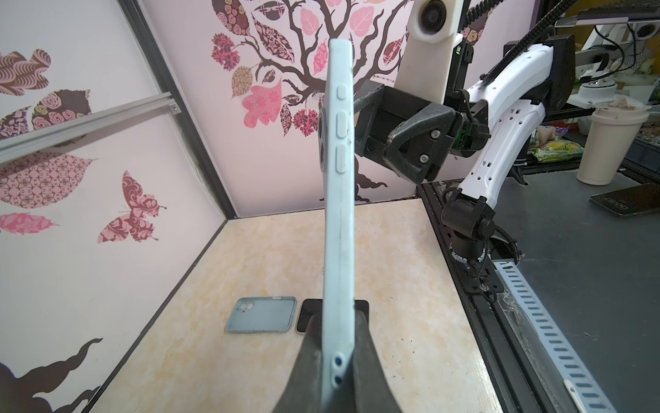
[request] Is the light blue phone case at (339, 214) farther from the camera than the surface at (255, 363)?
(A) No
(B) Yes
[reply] (A) No
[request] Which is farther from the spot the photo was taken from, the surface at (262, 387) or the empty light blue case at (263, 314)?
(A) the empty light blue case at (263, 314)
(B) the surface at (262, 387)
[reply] (A) the empty light blue case at (263, 314)
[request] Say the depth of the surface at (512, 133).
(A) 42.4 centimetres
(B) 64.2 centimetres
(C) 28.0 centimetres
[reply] (A) 42.4 centimetres
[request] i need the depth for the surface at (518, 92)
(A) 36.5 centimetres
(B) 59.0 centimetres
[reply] (A) 36.5 centimetres
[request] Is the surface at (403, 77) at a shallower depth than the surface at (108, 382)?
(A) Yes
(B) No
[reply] (A) Yes
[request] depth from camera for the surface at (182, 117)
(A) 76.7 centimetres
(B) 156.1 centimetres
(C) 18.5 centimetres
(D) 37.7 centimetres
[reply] (A) 76.7 centimetres
